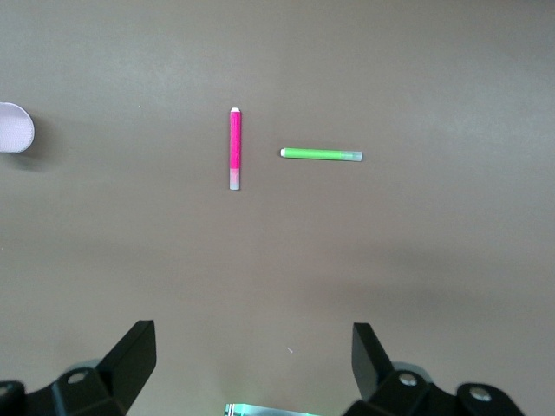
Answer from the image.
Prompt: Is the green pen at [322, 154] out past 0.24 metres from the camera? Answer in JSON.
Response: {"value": true}

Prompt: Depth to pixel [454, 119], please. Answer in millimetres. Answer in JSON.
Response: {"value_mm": 542}

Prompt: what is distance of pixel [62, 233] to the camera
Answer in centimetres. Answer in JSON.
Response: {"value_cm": 59.7}

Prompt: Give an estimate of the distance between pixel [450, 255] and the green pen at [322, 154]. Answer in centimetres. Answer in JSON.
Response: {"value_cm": 28.8}

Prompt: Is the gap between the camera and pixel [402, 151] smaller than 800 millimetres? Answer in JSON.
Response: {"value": true}

